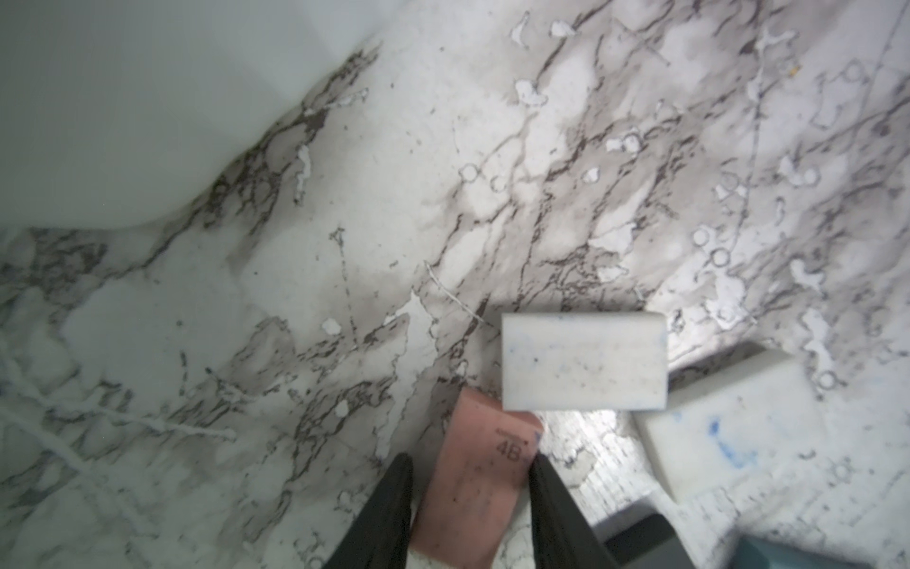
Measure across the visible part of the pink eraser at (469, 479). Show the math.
Real size ≈ 2.2 cm
Edge pixels: (435, 467), (517, 497)
Size in pixels = sqrt((517 - 435)^2 + (497 - 467)^2) = 87 px
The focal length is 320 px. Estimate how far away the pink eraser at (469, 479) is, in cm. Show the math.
Distance from the camera = focal length * real size / size in pixels = 320 * 2.2 / 87 = 8.1 cm
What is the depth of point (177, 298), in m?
0.087
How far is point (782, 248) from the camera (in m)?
0.086
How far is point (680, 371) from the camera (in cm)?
8.8
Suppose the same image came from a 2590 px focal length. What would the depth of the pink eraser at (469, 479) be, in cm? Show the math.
Distance from the camera = focal length * real size / size in pixels = 2590 * 2.2 / 87 = 65.5 cm
